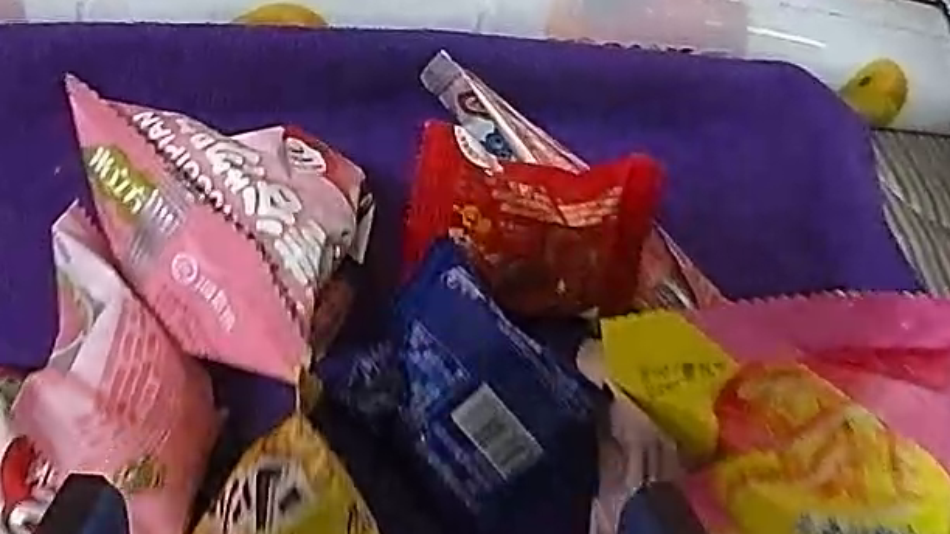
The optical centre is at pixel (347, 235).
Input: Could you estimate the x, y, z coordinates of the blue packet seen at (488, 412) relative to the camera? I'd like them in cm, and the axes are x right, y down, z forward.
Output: (2.8, 4.0, 23.4)
